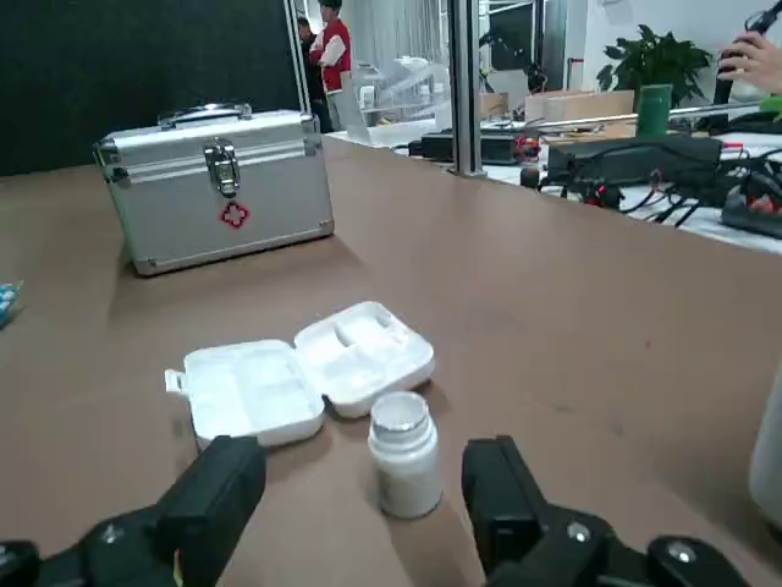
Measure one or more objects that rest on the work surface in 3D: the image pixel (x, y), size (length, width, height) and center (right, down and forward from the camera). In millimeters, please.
- white container: [402, 443]; [30, 30, 54]; [9, 80, 226] mm

